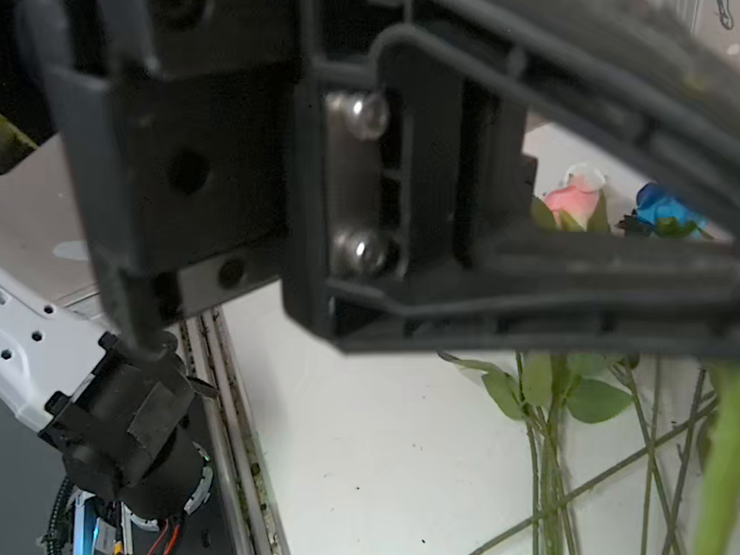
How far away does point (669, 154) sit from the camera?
64 mm

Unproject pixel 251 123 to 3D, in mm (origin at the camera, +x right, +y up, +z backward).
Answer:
(-18, 22, -90)

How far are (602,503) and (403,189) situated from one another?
0.39 meters

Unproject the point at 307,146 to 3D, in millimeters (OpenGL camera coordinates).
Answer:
(-9, 19, -90)

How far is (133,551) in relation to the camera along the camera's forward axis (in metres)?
0.45

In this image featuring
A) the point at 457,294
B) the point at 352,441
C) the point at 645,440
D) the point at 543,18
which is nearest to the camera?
the point at 543,18

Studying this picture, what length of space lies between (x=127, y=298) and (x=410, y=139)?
0.05 metres

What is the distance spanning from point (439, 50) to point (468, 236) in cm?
3.9

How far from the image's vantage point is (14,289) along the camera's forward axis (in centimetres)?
37.1

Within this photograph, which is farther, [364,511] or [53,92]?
[364,511]

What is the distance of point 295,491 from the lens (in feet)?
1.52

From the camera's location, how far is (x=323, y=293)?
9.9 centimetres

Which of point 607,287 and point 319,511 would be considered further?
point 319,511

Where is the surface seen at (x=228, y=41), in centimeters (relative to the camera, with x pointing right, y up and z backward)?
(-1.8, 2.9, -7.6)

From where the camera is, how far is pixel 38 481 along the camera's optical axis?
522 millimetres

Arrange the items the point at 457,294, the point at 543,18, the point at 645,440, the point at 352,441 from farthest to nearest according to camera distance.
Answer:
the point at 352,441, the point at 645,440, the point at 457,294, the point at 543,18

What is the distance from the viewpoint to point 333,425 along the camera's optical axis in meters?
0.50

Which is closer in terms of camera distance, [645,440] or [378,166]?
[378,166]

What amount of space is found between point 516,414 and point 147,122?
0.43m

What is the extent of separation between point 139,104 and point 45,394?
33.7cm

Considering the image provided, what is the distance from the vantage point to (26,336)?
364 mm

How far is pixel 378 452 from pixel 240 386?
159 mm

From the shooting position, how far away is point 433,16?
73 mm
